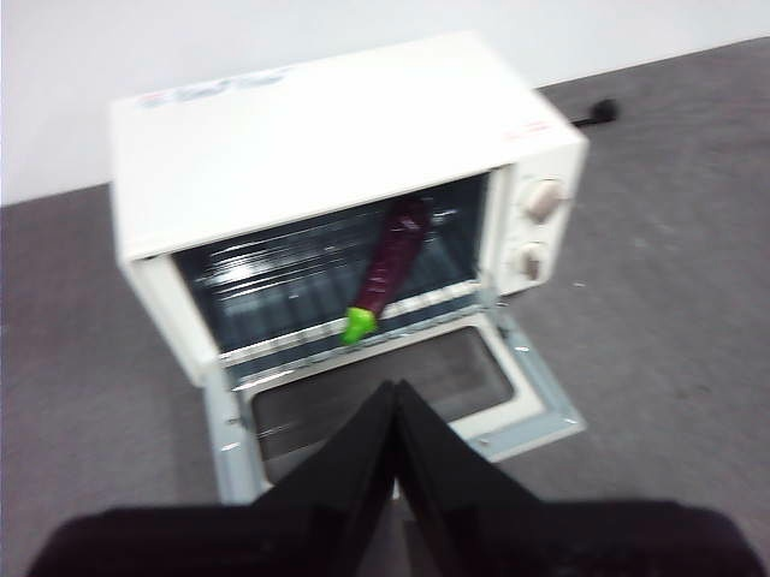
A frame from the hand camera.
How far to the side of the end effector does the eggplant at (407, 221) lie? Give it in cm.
1.1 cm right
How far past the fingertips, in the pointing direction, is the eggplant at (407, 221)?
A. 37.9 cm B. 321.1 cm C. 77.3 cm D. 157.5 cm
A
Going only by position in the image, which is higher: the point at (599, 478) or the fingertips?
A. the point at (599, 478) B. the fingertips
B
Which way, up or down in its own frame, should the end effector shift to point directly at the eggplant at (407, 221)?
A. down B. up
A
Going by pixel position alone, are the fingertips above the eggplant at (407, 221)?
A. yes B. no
B
